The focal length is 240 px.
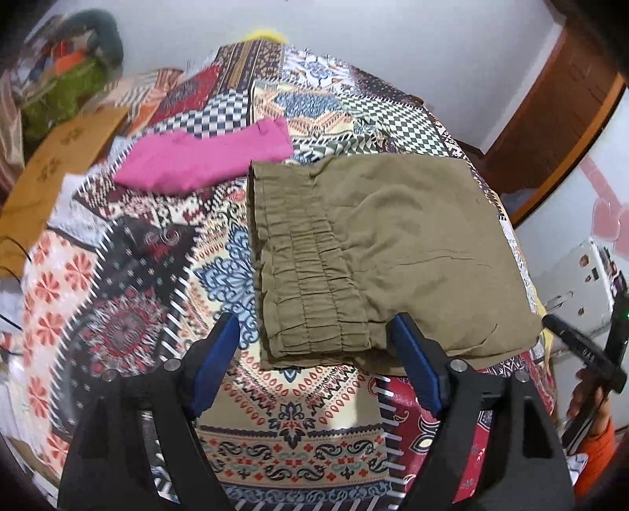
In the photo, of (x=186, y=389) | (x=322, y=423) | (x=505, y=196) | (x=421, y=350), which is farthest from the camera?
(x=505, y=196)

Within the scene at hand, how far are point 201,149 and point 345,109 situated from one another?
0.250m

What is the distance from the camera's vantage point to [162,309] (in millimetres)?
165

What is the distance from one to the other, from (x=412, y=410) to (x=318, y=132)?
1.223 feet

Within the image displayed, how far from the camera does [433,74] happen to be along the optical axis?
1.204m

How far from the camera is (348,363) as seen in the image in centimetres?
13.8

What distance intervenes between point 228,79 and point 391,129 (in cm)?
37.5

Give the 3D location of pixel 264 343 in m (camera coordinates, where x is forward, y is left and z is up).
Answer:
(0.146, 0.033, -0.059)

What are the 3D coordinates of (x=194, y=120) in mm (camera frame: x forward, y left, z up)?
(351, 220, 240)

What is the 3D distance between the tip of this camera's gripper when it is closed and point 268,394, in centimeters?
5.8

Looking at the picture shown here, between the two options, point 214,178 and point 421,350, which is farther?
point 214,178

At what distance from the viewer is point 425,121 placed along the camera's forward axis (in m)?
0.498

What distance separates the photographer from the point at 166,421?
0.149 feet

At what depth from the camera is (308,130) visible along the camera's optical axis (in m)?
0.350

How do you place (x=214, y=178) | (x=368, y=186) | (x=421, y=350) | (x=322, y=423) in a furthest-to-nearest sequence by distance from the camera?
(x=214, y=178), (x=368, y=186), (x=322, y=423), (x=421, y=350)

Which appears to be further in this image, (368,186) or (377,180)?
(377,180)

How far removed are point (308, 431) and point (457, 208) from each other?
32.8 cm

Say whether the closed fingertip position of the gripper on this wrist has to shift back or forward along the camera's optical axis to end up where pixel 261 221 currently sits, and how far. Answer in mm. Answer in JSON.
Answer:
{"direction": "forward", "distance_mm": 45}

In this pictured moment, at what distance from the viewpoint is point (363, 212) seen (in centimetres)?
20.1

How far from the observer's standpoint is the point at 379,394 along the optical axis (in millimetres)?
126

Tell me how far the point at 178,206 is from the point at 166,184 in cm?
5.0

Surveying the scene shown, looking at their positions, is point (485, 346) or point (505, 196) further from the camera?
point (505, 196)

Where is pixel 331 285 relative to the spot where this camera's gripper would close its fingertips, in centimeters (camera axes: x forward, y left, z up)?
(2.0, -1.0, 1.5)

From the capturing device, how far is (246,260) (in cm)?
18.9

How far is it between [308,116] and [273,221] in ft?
0.917

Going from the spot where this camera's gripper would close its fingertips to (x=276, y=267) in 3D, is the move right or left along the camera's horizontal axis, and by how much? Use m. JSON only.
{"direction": "left", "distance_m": 0.025}

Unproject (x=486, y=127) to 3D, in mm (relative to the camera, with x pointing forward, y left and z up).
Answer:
(1621, -1613, 1189)
